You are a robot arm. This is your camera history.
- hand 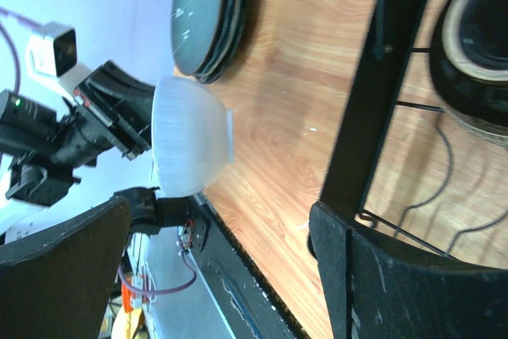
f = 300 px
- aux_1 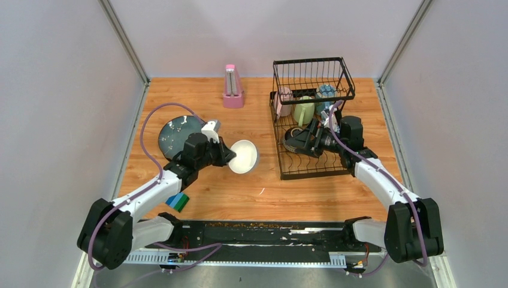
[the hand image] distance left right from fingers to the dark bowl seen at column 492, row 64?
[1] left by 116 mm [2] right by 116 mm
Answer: [2] right by 116 mm
